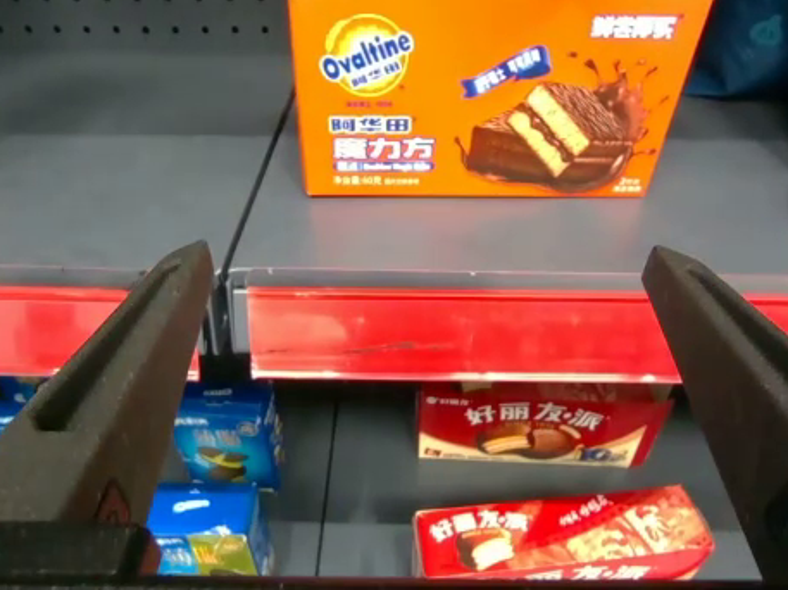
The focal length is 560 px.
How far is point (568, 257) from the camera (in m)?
0.247
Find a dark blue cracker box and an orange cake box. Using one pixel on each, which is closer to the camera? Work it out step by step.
Dark blue cracker box: at (228, 435), depth ~ 53.0 cm
Orange cake box: at (492, 78), depth ~ 24.3 cm
Compare the depths: 24.3 < 53.0
Closer: orange cake box
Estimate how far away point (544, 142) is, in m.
0.264
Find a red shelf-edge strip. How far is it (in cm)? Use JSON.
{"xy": [328, 332], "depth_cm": 23.8}
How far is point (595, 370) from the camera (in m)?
0.248
